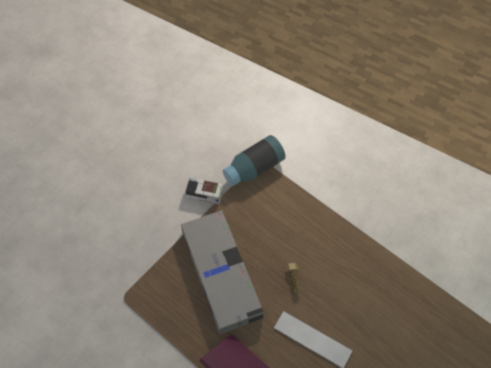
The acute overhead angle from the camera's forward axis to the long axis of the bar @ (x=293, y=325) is 61 deg.
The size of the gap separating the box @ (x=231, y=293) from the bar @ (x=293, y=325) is 0.8 in.
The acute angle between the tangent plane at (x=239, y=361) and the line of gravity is 57 deg.
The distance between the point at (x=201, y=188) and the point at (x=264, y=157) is 4.3 in.
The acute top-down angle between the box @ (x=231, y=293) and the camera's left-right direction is 69 deg.
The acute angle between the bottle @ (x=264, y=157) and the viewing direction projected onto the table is 52 deg.
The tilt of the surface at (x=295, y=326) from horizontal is 0 deg.
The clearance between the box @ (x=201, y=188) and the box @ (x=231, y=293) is 1.0 in.
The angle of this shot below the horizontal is 60 deg.
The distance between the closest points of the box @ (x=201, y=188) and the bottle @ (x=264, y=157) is 0.5 in.
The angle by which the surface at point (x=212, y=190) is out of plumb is 90 deg.
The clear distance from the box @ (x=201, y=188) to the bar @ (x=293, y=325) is 7.7 in.
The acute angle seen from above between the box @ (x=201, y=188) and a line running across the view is 12 deg.
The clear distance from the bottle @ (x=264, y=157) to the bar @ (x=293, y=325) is 8.2 in.
